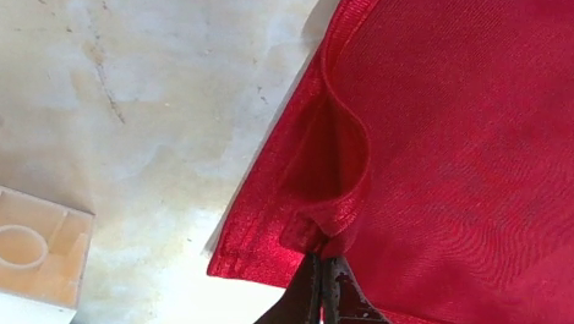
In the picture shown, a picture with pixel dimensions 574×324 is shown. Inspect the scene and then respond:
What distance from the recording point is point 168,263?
0.533 ft

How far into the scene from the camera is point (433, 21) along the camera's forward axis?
122mm

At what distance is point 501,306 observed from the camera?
19.7 cm

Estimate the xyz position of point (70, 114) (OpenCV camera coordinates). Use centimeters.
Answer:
(-5.0, -1.1, 12.7)

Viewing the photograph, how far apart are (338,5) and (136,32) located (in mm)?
43

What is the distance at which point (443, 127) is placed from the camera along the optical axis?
14.2 centimetres

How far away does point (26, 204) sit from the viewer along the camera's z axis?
13.8 cm

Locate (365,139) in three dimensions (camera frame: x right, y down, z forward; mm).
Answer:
(20, -6, 136)

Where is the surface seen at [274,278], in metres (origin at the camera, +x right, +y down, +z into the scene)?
(-0.004, 0.037, 0.168)

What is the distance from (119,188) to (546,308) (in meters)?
0.168

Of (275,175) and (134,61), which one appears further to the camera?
(275,175)

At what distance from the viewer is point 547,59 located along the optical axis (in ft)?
0.432

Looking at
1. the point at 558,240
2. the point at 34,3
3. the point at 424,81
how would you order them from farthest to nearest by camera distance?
the point at 558,240, the point at 424,81, the point at 34,3

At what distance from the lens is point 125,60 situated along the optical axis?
0.120 m

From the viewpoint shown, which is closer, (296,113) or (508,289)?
(296,113)

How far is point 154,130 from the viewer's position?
0.132 metres

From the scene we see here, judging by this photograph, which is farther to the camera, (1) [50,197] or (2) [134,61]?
(1) [50,197]

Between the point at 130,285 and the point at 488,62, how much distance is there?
12.4 cm

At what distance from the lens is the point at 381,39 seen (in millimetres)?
123

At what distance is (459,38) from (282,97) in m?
0.045

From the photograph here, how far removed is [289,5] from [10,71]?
0.061m

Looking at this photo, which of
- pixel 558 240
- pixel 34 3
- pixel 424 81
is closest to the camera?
pixel 34 3

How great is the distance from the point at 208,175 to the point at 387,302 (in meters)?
0.084
